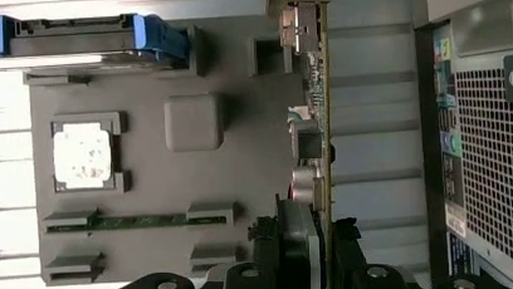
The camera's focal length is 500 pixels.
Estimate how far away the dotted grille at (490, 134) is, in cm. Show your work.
True size ~ 10.9 cm
Opposite edges: (485, 71), (499, 249)
Size in pixels = sqrt((499 - 485)**2 + (249 - 71)**2) = 179 px
Distance from the camera = focal length * true size / size in pixels = 500 * 10.9 / 179 = 30.4 cm
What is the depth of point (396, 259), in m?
0.40
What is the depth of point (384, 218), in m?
0.40
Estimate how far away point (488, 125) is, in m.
0.30
